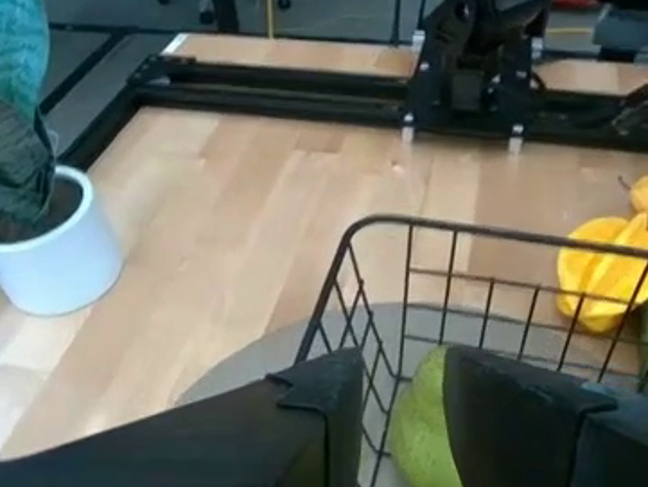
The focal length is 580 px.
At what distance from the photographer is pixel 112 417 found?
39.0cm

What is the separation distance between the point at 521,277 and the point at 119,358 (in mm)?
312

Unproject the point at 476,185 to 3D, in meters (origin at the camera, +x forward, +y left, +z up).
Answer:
(0.539, -0.142, 0.053)

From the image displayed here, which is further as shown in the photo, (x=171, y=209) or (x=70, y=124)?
(x=70, y=124)

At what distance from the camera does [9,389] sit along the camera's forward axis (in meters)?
0.413

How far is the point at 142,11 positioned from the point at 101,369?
300.9 cm

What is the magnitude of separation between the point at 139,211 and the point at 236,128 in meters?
0.149

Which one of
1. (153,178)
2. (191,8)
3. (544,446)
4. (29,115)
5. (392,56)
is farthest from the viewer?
(191,8)

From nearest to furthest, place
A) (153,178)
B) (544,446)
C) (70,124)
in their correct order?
(544,446) → (153,178) → (70,124)

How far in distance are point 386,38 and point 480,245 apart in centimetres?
232.5

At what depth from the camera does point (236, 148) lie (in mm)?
606

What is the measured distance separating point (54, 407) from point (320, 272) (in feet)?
0.709

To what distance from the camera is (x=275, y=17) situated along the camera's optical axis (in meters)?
2.849

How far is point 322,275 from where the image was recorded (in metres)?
0.472

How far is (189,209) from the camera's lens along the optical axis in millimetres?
542

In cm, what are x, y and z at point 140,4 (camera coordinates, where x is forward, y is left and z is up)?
(312.6, 94.2, 122.9)

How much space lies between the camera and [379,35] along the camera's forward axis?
104.61 inches

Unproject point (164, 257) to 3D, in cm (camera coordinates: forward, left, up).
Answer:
(49.9, 13.4, -1.3)

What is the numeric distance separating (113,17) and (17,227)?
2952 millimetres

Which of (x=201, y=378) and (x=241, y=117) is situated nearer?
(x=201, y=378)

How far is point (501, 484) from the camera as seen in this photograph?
79 mm

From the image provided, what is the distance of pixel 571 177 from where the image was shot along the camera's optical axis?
1.772 feet

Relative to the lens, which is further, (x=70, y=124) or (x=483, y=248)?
(x=70, y=124)
